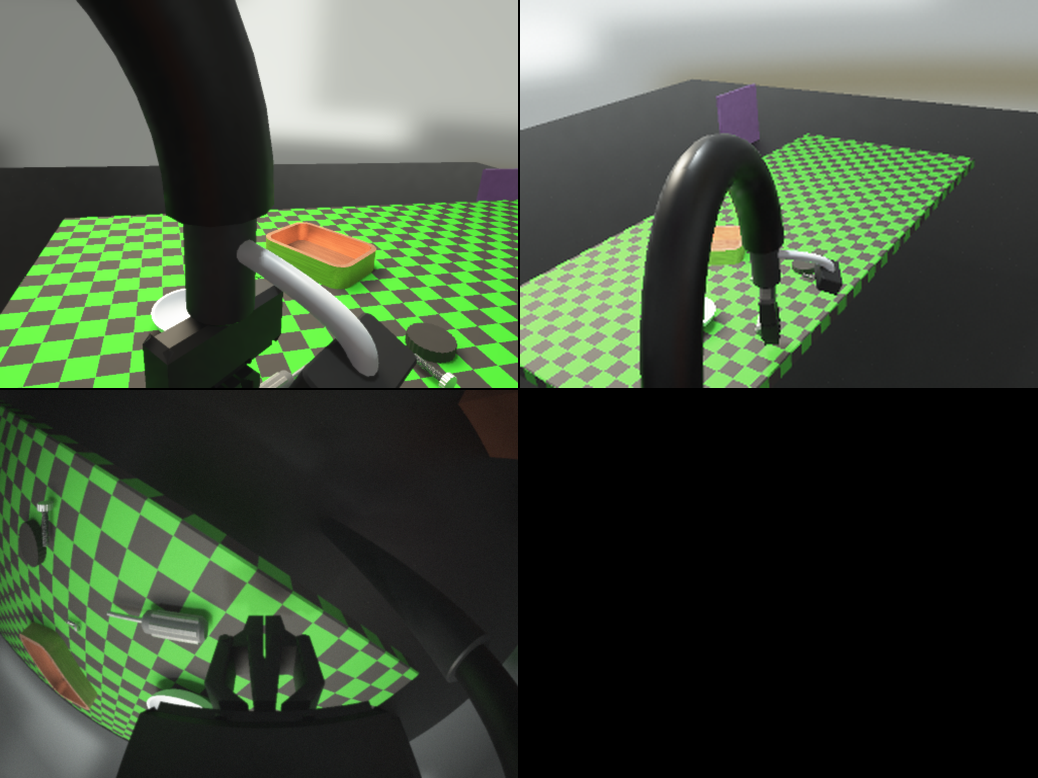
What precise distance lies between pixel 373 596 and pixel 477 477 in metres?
1.102

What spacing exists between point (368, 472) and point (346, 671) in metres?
0.953

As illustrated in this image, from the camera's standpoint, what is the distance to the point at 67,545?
0.478 ft

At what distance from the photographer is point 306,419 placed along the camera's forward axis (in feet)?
2.333

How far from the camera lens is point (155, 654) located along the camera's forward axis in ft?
0.647

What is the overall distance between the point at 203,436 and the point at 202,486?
0.237m

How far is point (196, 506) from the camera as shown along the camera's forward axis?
35.94 inches

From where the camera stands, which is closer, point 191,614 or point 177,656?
point 191,614

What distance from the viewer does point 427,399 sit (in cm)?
54.7

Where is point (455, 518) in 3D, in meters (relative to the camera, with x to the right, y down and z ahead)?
(1.176, -0.377, 0.835)

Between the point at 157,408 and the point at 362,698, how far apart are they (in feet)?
4.116

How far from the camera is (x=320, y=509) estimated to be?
2.946 ft

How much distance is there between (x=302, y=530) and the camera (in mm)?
946

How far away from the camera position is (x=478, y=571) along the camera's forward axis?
0.967 metres

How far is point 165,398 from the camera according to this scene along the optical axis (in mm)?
661

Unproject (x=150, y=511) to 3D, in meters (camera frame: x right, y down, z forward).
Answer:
(-0.079, -0.051, 0.132)

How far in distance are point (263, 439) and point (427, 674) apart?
2.314 metres

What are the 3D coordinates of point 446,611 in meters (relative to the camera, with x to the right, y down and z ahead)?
(0.275, 0.044, 0.224)

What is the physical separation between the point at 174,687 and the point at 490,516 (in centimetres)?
189.8
